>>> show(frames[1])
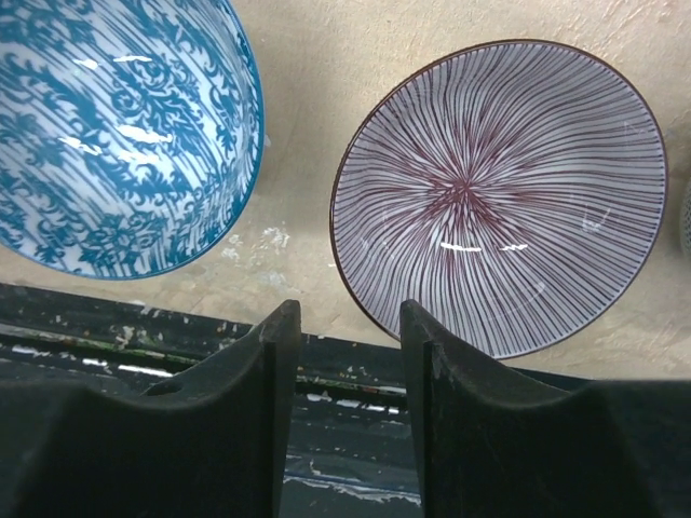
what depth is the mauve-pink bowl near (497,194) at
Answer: 0.185 m
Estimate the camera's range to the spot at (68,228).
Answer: 0.164 m
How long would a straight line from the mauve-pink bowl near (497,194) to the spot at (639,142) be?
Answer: 0.057 m
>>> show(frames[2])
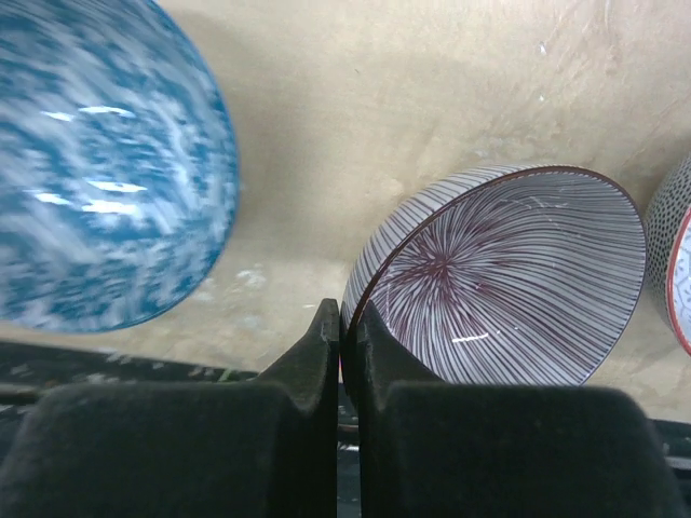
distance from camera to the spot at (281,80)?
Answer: 0.178 m
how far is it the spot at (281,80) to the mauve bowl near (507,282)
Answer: 0.132 m
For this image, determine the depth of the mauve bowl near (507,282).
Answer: 0.189 m
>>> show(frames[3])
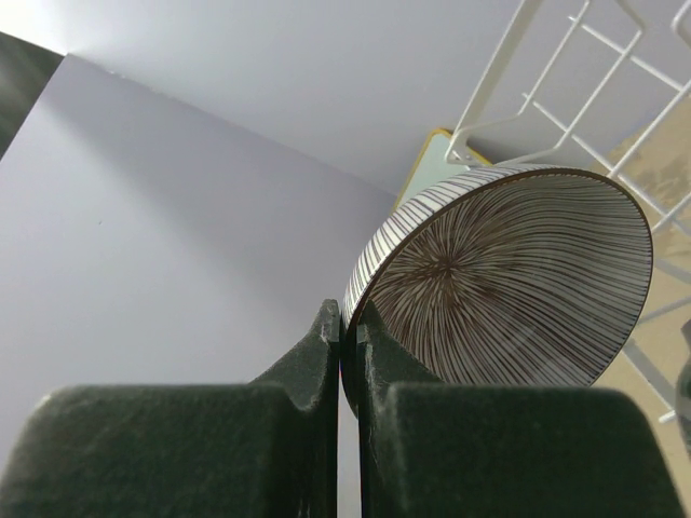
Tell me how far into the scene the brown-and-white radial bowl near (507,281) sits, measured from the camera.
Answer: 0.181 m
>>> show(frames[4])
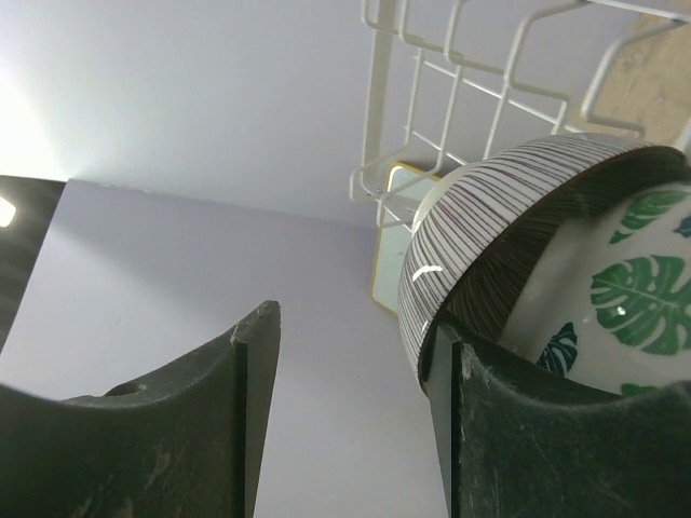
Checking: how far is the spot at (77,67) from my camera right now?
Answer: 0.591 m
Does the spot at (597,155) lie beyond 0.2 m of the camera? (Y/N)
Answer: N
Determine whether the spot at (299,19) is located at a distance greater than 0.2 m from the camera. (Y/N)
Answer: Y
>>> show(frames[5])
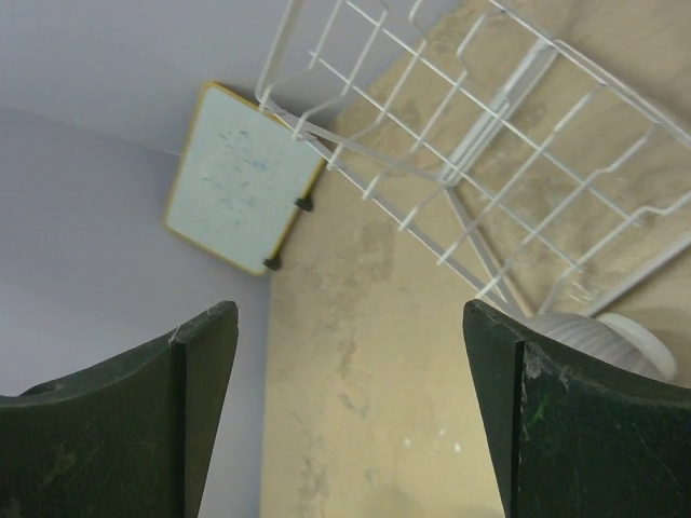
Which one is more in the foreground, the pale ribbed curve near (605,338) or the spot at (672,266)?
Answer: the pale ribbed curve near (605,338)
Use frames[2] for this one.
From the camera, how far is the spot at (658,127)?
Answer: 0.195 m
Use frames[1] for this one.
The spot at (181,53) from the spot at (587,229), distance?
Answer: 0.174 m
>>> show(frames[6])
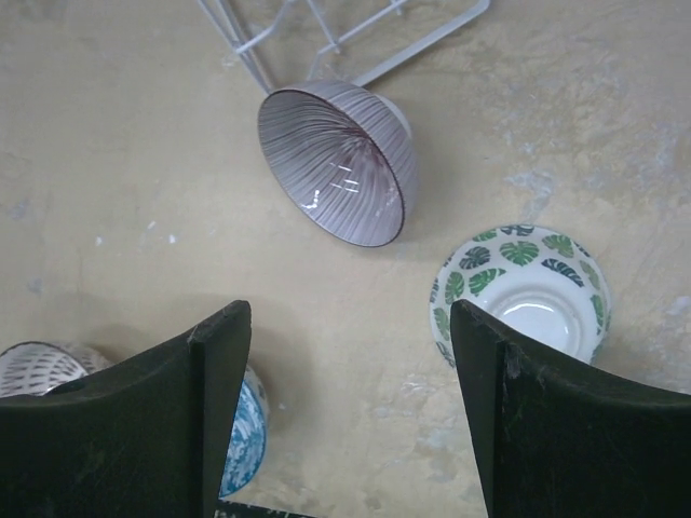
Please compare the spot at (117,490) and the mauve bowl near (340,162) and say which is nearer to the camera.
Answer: the spot at (117,490)
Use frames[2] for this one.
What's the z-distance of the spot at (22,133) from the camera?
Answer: 0.163 m
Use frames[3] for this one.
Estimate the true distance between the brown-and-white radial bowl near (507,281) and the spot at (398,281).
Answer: 0.048 m
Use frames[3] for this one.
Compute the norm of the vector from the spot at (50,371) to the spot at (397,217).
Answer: 0.825 m
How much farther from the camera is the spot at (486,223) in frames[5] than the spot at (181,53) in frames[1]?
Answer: 0.230 m
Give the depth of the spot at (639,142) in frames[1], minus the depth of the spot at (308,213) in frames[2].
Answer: -0.060 m
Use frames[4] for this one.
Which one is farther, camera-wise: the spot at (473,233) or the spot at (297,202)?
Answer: the spot at (297,202)
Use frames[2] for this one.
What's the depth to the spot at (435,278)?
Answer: 0.191 m
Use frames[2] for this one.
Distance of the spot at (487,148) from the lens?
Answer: 0.193 m
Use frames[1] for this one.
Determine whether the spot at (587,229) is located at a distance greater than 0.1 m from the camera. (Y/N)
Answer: Y
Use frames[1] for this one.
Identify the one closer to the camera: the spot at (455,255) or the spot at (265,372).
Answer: the spot at (265,372)
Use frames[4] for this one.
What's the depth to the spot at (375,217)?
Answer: 0.844 m
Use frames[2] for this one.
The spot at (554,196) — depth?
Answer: 0.159 m
